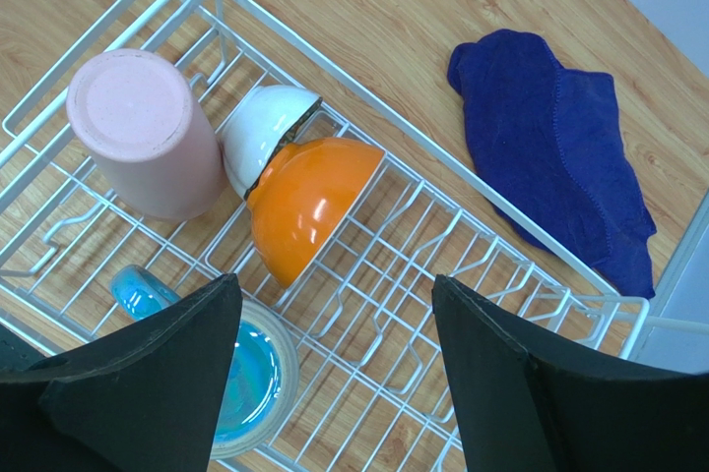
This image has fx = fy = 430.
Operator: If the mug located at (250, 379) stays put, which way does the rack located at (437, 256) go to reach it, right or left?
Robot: left
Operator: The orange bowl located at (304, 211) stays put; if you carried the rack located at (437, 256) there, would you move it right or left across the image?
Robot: left
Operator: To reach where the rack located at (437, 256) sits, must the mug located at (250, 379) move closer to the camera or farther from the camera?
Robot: farther
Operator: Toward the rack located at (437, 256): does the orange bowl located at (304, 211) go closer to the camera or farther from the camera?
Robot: farther
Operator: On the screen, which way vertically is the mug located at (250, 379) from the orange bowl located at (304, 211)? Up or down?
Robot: down
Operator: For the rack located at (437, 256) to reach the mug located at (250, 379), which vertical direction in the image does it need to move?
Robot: down
